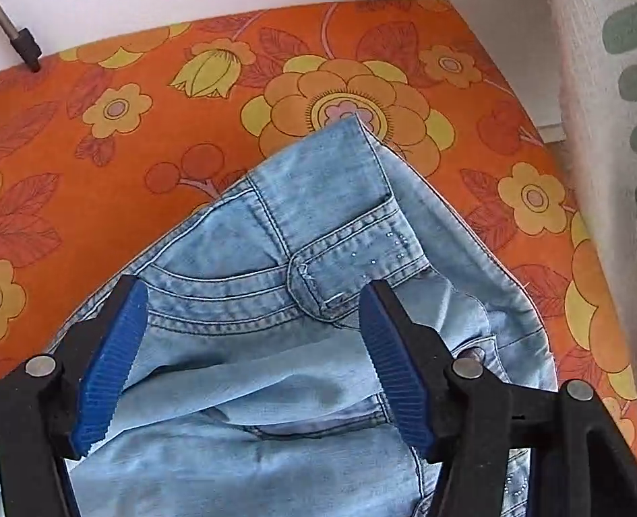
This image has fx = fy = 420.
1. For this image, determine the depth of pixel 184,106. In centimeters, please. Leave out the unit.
33.6
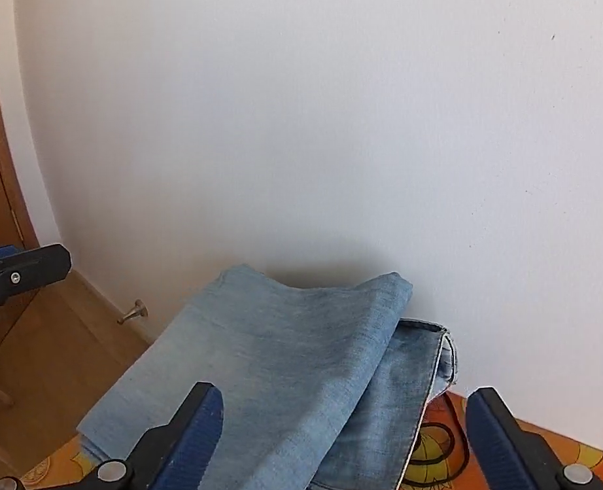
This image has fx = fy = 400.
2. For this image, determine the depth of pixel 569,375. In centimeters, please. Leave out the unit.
27.9
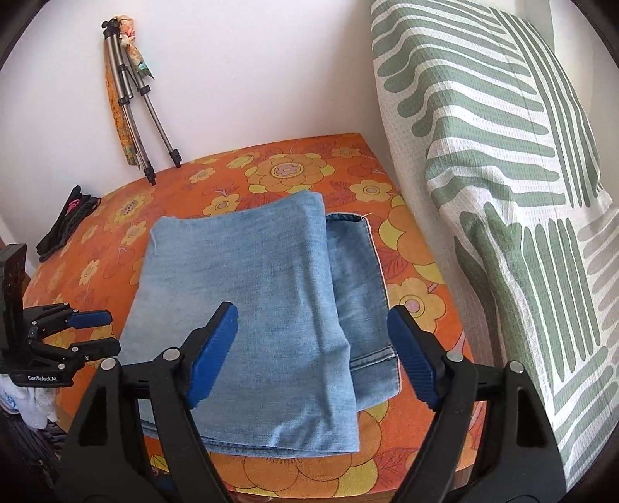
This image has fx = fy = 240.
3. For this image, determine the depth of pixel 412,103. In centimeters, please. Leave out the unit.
31.4
